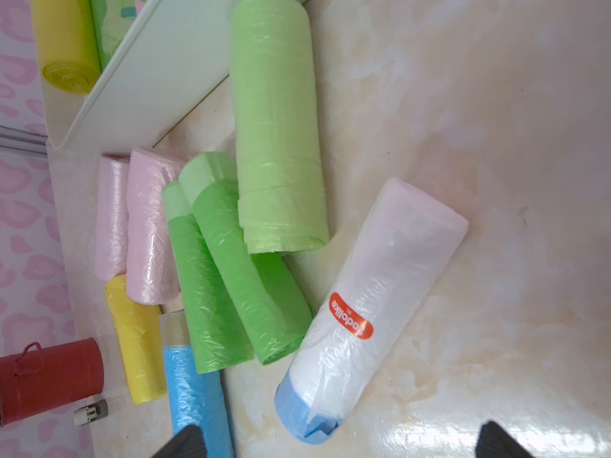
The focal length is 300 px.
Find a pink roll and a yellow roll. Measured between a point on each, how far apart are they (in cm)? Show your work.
Pink roll: at (152, 271), depth ≈ 28.6 cm
Yellow roll: at (65, 40), depth ≈ 27.6 cm
Offset across the image ≈ 21.2 cm
Depth offset = 28.6 − 27.6 = 1.0 cm
Straight-line distance = √(offset across the image² + depth offset²) = √(21.2² + 1.0²) = 21.2 cm
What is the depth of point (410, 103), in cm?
16.4
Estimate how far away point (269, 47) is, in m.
0.169
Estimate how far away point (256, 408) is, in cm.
26.4
